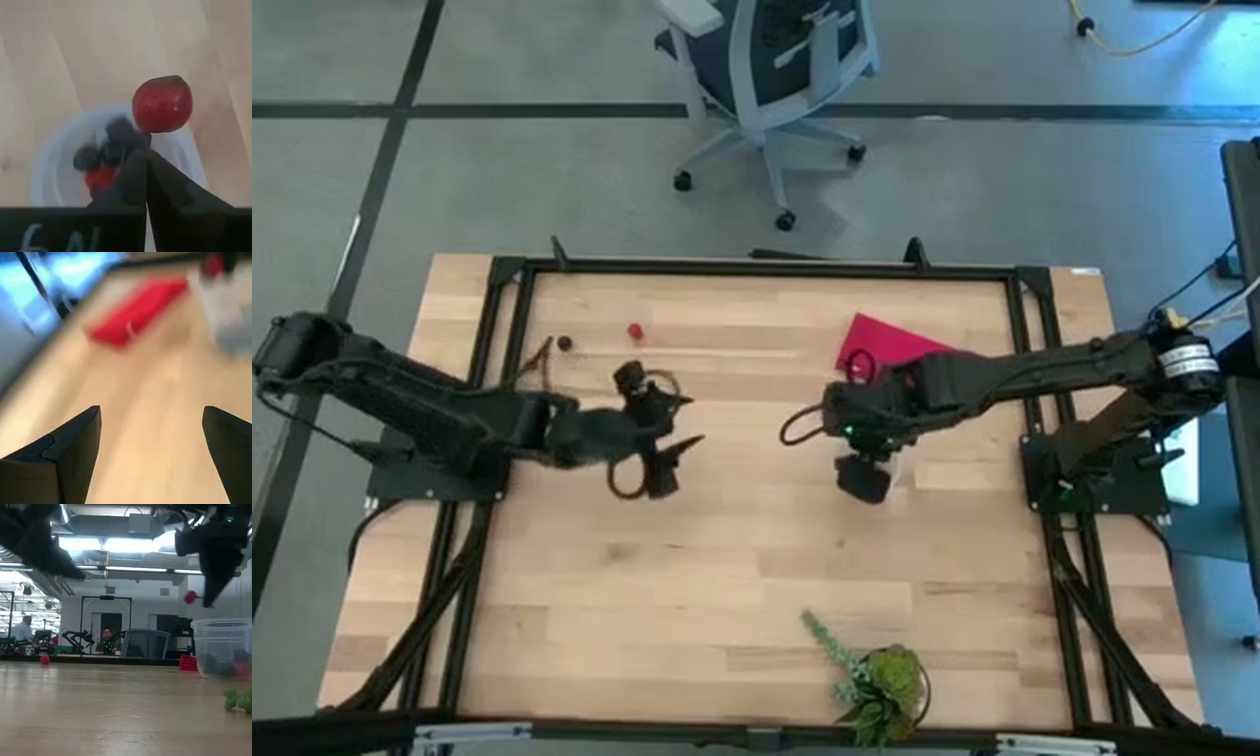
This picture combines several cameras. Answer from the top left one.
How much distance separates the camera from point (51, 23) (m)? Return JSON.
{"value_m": 0.213}
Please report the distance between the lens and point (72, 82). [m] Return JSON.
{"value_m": 0.218}
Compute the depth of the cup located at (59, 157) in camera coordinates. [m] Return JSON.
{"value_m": 0.223}
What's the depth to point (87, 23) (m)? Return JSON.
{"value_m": 0.215}
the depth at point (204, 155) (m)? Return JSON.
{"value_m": 0.228}
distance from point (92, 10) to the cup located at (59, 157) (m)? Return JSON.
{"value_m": 0.145}
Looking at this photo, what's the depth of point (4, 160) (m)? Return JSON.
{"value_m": 0.221}
